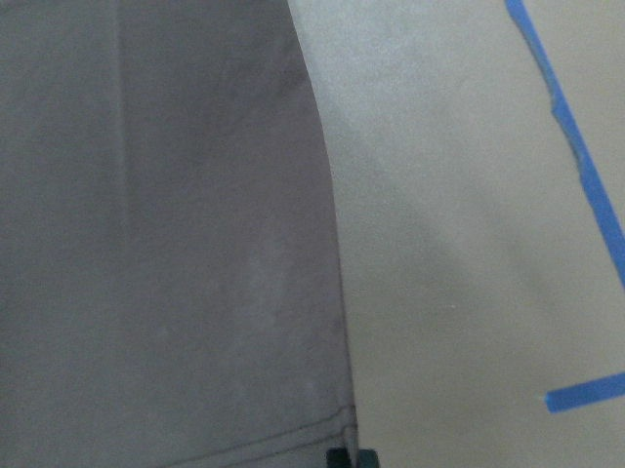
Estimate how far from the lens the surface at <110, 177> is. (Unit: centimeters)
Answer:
27.1 centimeters
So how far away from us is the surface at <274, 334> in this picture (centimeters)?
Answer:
24.0 centimeters
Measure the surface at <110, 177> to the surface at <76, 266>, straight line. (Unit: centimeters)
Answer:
5.6 centimeters
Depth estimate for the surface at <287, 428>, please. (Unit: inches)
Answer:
9.0 inches
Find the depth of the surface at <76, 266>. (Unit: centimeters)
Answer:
26.1 centimeters
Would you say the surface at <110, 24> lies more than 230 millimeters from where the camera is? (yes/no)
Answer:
yes
